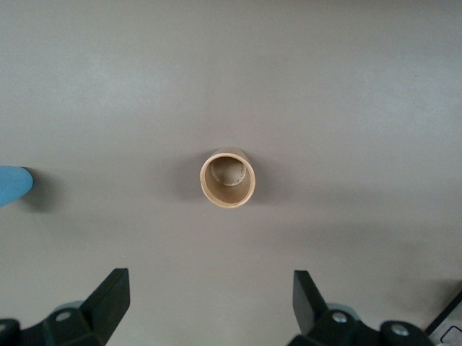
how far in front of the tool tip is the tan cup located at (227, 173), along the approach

around 14.3 inches

